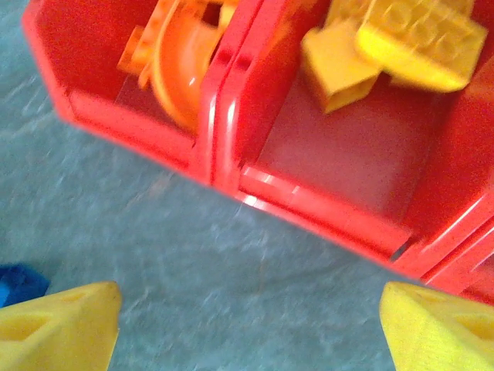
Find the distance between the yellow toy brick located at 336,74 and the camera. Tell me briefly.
The camera sees the yellow toy brick located at 336,74 at a depth of 17.0 cm.

